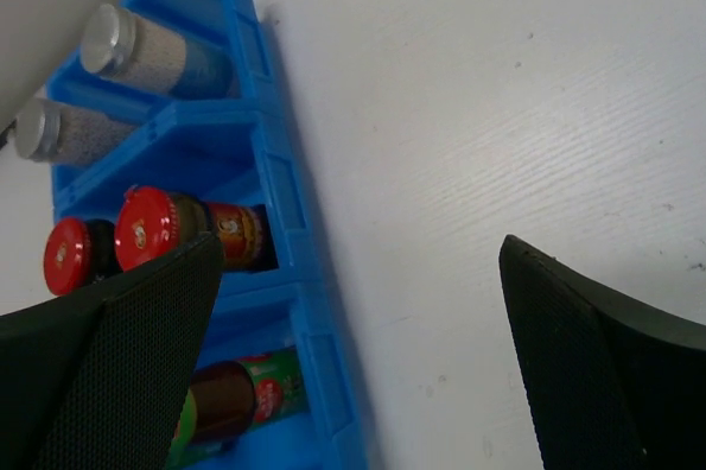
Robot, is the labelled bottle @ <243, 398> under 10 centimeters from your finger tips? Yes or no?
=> no
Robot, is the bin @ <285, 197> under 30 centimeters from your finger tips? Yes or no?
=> yes
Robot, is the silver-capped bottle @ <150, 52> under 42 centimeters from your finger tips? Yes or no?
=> yes
